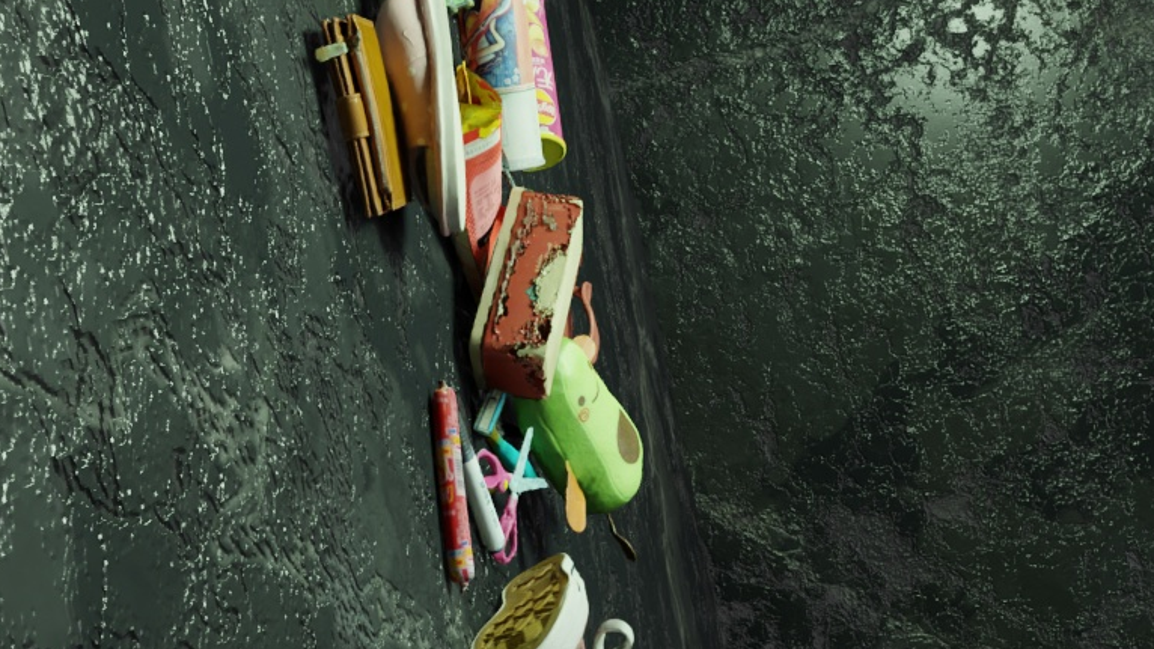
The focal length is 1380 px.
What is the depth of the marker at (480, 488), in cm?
105.0
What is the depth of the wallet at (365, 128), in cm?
92.3
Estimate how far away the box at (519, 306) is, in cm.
117.0
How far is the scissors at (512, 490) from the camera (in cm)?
113.2
